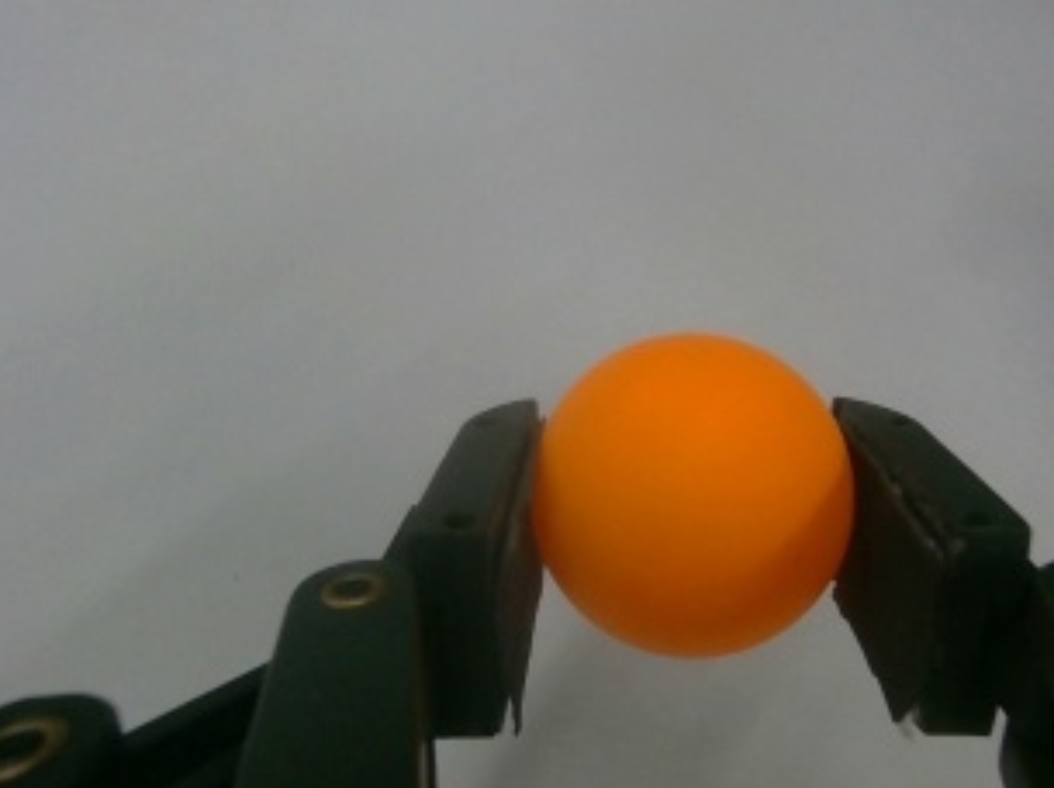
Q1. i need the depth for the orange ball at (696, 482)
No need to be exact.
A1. 3 inches

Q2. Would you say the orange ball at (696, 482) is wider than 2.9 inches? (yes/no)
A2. No

